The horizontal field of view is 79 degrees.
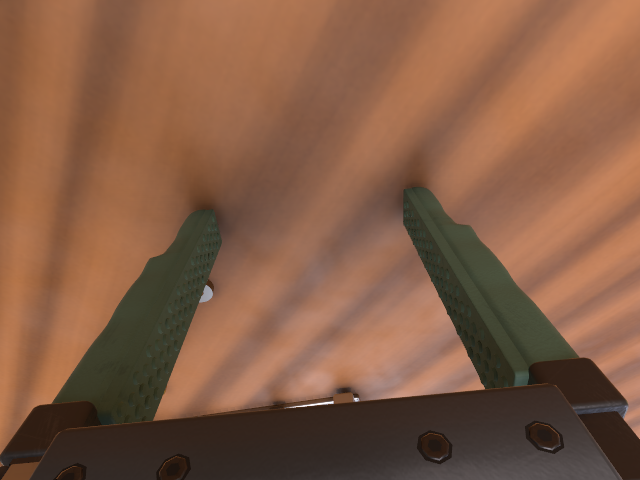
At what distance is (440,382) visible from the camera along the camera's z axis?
274 mm

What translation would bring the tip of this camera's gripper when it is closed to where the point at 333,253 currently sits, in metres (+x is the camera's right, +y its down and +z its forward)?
(0.011, 0.017, 0.019)

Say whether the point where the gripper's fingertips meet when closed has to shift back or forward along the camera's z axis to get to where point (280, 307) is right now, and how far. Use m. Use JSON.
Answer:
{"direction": "forward", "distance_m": 0.044}

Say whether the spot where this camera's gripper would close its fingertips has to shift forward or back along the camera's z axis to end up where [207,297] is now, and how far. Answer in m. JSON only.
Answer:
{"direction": "forward", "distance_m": 0.031}

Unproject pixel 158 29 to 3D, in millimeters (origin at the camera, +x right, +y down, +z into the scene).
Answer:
(-50, -66, 120)

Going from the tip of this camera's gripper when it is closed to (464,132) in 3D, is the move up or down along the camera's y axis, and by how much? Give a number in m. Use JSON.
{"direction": "up", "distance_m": 0.031}

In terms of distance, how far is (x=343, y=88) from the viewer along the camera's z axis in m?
0.13

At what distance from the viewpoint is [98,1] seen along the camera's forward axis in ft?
0.38

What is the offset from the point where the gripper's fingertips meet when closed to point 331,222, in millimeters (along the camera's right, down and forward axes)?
(9, 2, 6)

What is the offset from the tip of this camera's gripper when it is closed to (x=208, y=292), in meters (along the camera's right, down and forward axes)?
(-0.053, 0.037, 0.028)

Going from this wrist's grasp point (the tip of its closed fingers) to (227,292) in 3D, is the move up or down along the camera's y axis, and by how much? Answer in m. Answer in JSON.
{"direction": "down", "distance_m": 0.038}

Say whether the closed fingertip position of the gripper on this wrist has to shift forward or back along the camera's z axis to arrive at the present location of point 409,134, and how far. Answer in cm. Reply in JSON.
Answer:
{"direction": "back", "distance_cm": 2.1}

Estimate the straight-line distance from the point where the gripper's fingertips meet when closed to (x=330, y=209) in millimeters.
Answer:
9

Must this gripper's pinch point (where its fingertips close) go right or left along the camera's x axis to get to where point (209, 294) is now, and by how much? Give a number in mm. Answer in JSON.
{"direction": "left", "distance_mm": 52}

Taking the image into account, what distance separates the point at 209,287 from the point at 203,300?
1.1 cm

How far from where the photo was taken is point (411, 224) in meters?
0.15

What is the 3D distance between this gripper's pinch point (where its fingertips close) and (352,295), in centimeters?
6.1

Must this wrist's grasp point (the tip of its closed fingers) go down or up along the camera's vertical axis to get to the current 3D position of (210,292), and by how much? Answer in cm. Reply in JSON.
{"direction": "down", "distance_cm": 3.7}
